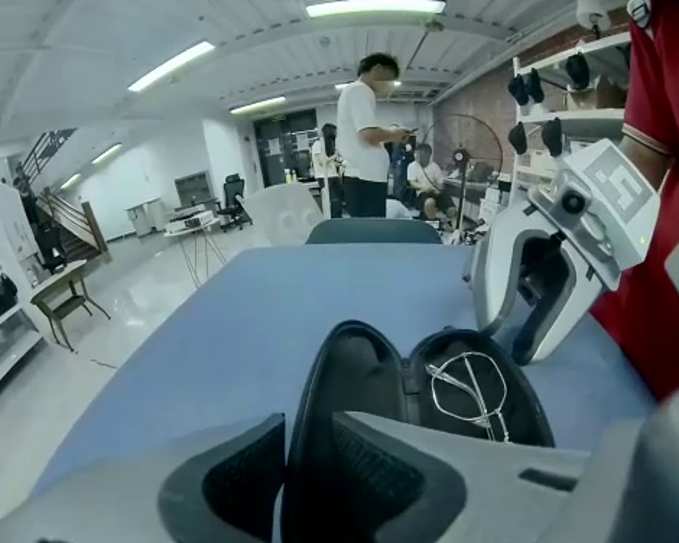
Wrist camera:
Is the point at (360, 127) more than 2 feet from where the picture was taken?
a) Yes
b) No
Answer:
a
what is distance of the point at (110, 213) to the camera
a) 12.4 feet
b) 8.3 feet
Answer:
a
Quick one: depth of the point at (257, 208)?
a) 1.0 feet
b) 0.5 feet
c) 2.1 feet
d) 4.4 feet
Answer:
c
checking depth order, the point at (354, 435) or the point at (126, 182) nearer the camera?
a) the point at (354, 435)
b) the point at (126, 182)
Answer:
a
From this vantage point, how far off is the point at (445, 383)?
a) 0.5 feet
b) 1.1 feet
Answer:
a
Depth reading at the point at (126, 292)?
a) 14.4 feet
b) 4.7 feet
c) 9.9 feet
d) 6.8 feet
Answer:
d
